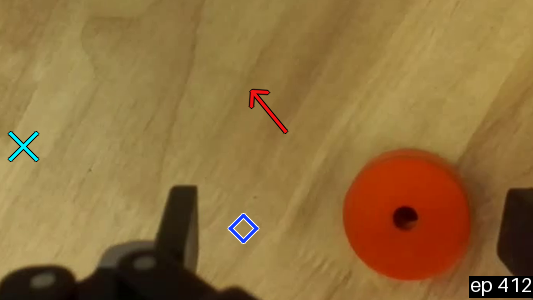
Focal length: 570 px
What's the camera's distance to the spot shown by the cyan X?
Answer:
22.7 centimeters
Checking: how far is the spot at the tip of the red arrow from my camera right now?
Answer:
20.4 centimeters
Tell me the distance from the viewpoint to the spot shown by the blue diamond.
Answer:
20.2 centimeters
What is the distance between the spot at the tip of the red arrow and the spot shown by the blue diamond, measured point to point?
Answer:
4.9 centimeters
